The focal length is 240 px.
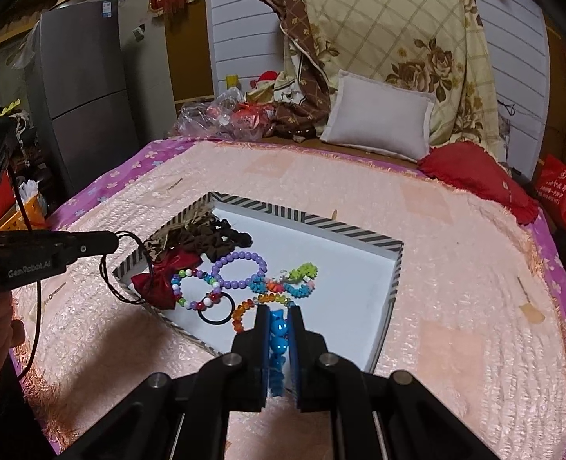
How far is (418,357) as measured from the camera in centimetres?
19.8

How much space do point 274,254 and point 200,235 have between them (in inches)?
4.48

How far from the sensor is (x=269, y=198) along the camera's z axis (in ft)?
1.502

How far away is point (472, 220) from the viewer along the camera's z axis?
385mm

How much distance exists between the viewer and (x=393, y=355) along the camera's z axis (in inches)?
8.08

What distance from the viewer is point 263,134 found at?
0.907 meters

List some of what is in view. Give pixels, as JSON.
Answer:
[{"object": "blue bead bracelet", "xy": [277, 335]}]

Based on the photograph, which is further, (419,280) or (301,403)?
(419,280)

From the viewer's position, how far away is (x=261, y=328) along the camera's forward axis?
0.309 ft

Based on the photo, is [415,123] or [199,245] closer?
[199,245]

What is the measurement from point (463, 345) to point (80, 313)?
1.675ft

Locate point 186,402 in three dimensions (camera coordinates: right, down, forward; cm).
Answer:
(-3.0, 5.3, 5.6)

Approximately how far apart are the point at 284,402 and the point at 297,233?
0.238m

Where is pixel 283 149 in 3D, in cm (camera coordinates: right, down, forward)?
(0.2, -23.6, 67.1)

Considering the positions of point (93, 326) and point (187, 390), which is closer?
point (187, 390)

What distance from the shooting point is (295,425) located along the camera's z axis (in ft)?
0.516

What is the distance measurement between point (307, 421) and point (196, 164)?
64.1 centimetres

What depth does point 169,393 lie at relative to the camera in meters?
0.055
